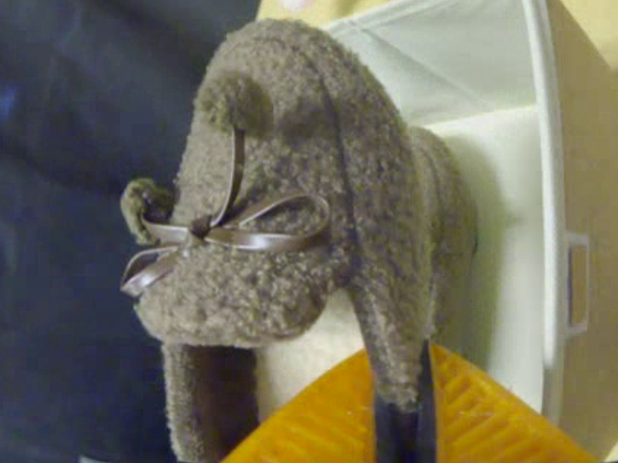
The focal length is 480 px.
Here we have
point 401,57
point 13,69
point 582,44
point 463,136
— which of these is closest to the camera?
point 582,44

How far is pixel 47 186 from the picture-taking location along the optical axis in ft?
2.37

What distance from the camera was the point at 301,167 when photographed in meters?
0.13

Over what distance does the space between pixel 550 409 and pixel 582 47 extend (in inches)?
6.79

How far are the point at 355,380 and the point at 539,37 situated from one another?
0.14 m

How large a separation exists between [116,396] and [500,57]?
3.021 feet

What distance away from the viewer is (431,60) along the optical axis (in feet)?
0.79

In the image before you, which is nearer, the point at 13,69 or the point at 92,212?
the point at 13,69

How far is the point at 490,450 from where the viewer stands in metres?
0.09

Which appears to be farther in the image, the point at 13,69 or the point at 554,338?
the point at 13,69

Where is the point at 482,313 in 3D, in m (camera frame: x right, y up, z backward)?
(0.116, -0.067, -0.310)

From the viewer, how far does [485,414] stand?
0.10 meters

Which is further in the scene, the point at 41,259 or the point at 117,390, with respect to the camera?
the point at 117,390

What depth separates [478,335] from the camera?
1.022 feet

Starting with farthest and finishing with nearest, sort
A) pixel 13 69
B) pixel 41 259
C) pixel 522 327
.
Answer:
pixel 41 259
pixel 13 69
pixel 522 327

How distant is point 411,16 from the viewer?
199 mm

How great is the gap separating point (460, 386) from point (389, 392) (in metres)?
0.02

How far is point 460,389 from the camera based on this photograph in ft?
0.39

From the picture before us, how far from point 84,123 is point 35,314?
380mm

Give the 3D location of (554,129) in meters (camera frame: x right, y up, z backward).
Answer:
(0.077, 0.036, -0.134)

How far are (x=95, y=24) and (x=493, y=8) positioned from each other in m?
0.72

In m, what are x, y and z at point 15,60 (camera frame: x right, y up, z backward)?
(-0.484, 0.275, -0.613)

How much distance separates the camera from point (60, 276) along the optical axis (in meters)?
0.76
